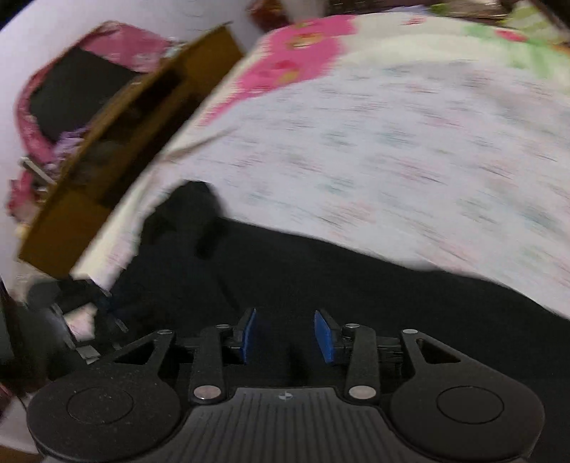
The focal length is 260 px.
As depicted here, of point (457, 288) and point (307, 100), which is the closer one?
point (457, 288)

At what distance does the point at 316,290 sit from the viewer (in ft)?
0.79

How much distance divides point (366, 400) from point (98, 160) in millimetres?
1045

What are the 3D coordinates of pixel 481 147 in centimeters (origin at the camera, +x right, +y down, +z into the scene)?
(24.6, -13.3, 25.0)

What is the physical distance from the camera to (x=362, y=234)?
10.49 inches

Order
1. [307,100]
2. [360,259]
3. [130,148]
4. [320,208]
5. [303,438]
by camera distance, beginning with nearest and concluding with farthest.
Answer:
[303,438] < [360,259] < [320,208] < [307,100] < [130,148]

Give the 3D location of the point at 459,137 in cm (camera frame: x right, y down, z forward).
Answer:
(22.5, -15.1, 27.1)

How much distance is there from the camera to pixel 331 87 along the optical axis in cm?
43.1

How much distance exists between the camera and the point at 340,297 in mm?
230

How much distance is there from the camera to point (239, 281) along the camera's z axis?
0.28 meters

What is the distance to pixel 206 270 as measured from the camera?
30.9cm

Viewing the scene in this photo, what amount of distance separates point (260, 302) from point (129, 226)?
1.278ft

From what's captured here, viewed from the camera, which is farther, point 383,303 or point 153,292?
point 153,292

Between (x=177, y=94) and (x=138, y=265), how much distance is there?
2.903 feet

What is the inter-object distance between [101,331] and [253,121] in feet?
1.48

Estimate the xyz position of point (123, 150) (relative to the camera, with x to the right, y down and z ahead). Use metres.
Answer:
(-0.610, -0.380, 0.801)

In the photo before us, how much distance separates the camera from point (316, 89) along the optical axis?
0.45 meters

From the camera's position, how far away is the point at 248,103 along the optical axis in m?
0.54

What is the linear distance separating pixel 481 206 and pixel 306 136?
0.27 m

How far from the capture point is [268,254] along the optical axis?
0.28 m

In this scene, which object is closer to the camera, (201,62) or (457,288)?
(457,288)

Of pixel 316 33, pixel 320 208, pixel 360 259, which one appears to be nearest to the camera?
pixel 360 259

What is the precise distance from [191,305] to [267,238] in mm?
120
